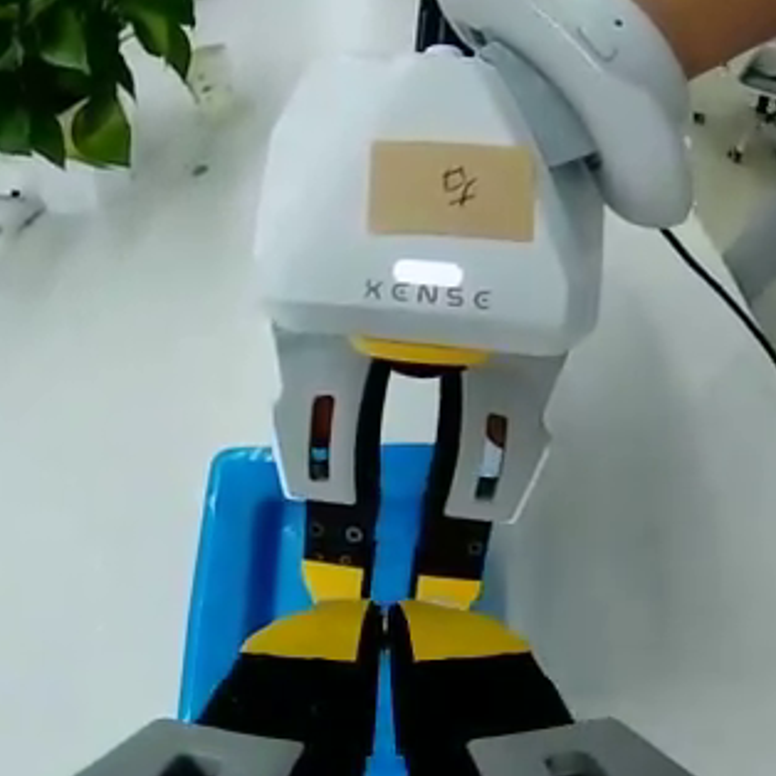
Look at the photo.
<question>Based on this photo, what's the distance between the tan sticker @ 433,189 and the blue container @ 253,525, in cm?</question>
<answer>23.5</answer>
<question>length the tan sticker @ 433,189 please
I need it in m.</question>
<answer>0.026</answer>
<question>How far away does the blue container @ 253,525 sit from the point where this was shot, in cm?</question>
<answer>26.9</answer>
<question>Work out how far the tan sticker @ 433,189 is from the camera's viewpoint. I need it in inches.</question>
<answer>3.1</answer>
